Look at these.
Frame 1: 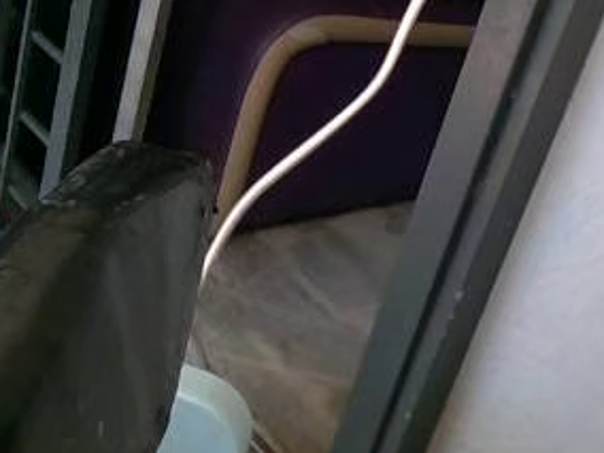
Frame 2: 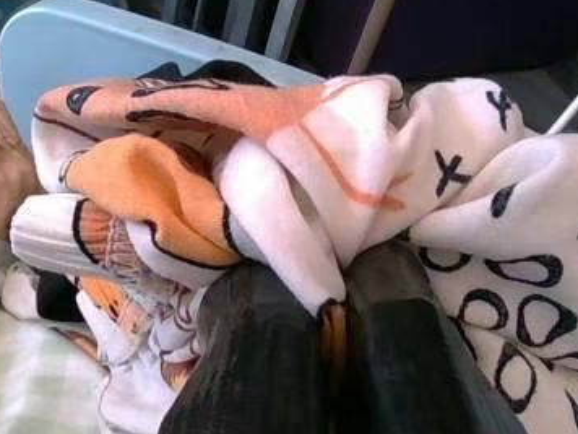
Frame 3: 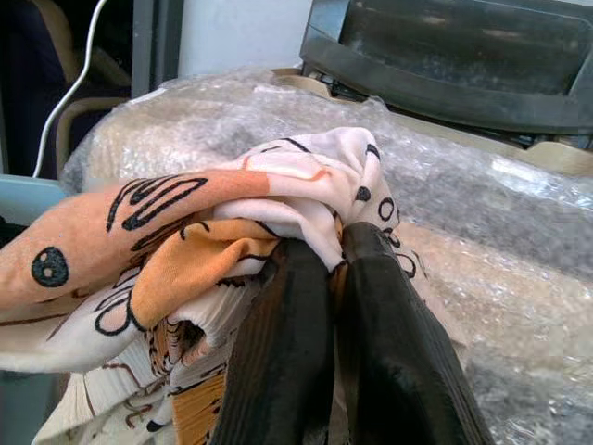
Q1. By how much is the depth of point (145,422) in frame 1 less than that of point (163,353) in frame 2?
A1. 3.3 cm

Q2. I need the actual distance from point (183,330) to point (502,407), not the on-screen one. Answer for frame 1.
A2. 78.2 cm

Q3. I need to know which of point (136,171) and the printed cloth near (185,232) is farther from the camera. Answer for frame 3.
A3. point (136,171)

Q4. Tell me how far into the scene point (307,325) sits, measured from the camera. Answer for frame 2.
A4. 6.9 cm

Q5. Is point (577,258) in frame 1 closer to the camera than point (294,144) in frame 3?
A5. no

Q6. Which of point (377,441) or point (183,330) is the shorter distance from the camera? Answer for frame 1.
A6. point (183,330)

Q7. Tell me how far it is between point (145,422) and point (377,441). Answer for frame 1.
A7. 83.1 cm

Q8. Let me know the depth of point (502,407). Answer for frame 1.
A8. 83.7 cm

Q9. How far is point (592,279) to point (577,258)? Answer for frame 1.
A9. 2.3 cm

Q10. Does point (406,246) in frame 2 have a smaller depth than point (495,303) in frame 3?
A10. yes

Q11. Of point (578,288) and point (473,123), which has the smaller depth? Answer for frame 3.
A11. point (578,288)

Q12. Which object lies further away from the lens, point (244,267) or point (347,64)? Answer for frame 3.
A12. point (347,64)

